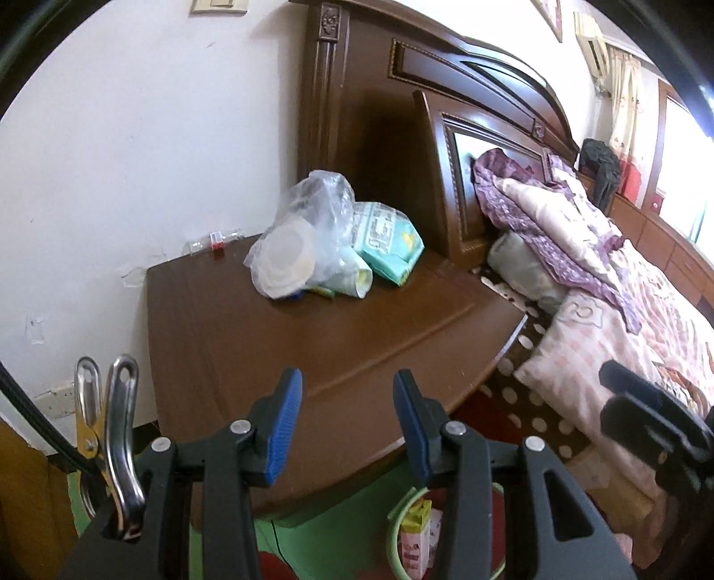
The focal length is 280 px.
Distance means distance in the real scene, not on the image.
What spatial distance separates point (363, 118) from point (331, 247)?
0.29 m

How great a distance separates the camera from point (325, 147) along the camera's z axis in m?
0.40

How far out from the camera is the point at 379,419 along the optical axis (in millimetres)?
212

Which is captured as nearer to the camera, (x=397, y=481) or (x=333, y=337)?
(x=333, y=337)

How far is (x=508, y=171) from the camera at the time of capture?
47.5 cm

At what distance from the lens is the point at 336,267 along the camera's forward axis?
1.034 feet

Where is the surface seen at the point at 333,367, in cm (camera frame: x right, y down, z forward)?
(-1.1, 6.0, 25.2)

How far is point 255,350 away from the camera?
0.851 feet

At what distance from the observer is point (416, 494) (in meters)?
0.37

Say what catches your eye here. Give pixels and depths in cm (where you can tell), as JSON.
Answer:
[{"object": "small carton", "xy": [417, 536]}, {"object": "bed", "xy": [625, 312]}, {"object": "pale green packet", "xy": [387, 239], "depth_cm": 37.6}, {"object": "brown desk", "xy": [339, 339], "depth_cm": 27.9}, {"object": "crumpled clear plastic bag", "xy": [308, 232]}, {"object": "green-rimmed bin", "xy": [399, 515], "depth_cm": 34.2}]

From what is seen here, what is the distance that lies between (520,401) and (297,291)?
0.38m

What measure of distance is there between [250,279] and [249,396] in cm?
18.1

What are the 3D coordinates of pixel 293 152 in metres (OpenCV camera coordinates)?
(-0.089, -0.258, 0.411)

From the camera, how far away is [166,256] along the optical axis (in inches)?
14.90

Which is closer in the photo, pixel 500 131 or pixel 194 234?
pixel 194 234

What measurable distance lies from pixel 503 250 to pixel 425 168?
0.735 ft

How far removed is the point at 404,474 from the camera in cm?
61.1

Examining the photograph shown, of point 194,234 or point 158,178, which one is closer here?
point 158,178
